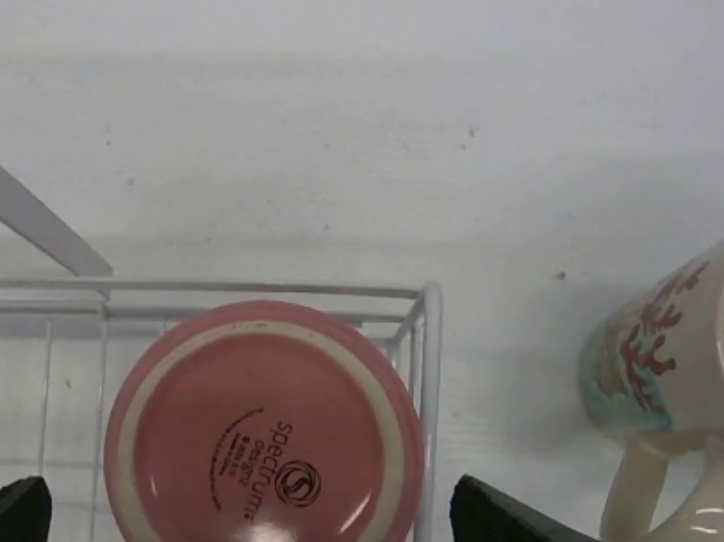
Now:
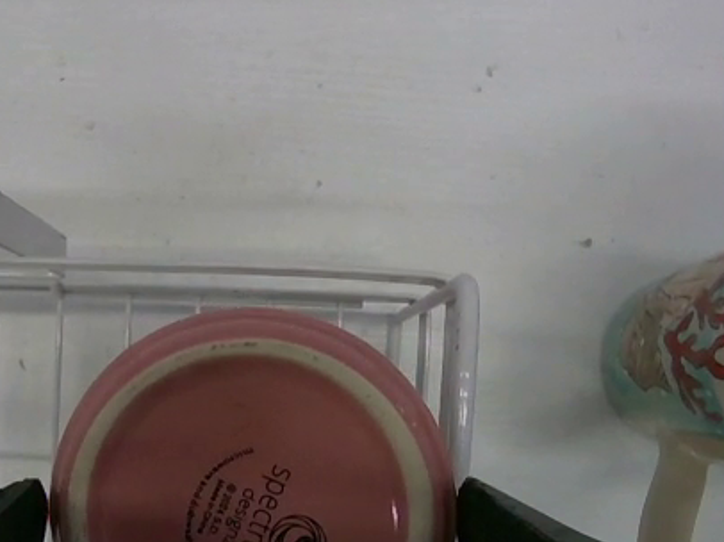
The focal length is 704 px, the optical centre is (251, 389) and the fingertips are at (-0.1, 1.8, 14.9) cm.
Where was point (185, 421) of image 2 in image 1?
[209, 385]
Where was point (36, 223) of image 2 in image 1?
[88, 251]
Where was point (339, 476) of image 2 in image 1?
[329, 429]
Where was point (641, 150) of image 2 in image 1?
[605, 197]
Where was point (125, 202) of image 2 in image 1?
[161, 241]
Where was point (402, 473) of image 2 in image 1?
[379, 427]
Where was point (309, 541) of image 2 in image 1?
[307, 481]
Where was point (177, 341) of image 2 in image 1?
[204, 324]
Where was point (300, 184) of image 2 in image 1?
[310, 227]
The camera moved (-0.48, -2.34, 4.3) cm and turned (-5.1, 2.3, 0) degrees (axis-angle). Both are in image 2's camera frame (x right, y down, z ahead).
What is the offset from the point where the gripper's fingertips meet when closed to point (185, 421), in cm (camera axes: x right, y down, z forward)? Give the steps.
In image 1: (209, 385)
Lens distortion: small
Corrected for the turn = (209, 385) rotated by (5.1, -2.3, 0) degrees = (180, 322)
Disparity in y = 322 - 421 = -99 px
Pixels from centre = 322 - 389 = -67 px
Depth = (focal length * move down - pixels from centre * move ahead) / disparity = (704 * (-2.34) - (-67) * 4.3) / (-99) = (-1647.36 - (-288.1)) / (-99) = -1359.26 / (-99) = 13.7 cm
Right of the camera = (x - centre x) * depth / focal length = (185 - 251) * 13.7 / 704 = -1.3 cm
Down from the camera = (y - centre y) * depth / focal length = (421 - 389) * 13.7 / 704 = 0.6 cm
From the fingertips = (right, down, depth) - fingertips = (-1.3, 0.6, 13.7) - (-0.1, 1.8, 14.9) = (-1.2, -1.2, -1.2) cm
Between the fingers? maybe
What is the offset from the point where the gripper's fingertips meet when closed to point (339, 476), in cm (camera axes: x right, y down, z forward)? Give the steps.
In image 1: (329, 429)
Lens distortion: small
Corrected for the turn = (329, 429) rotated by (5.1, -2.3, 0) degrees = (300, 366)
Disparity in y = 366 - 476 = -110 px
Pixels from centre = 366 - 389 = -23 px
Depth = (focal length * move down - pixels from centre * move ahead) / disparity = (704 * (-2.34) - (-23) * 4.3) / (-110) = (-1647.36 - (-98.9)) / (-110) = -1548.46 / (-110) = 14.1 cm
Right of the camera = (x - centre x) * depth / focal length = (339 - 251) * 14.1 / 704 = 1.8 cm
Down from the camera = (y - centre y) * depth / focal length = (476 - 389) * 14.1 / 704 = 1.7 cm
From the fingertips = (right, down, depth) - fingertips = (1.8, 1.7, 14.1) - (-0.1, 1.8, 14.9) = (1.9, -0.1, -0.8) cm
Between the fingers? yes
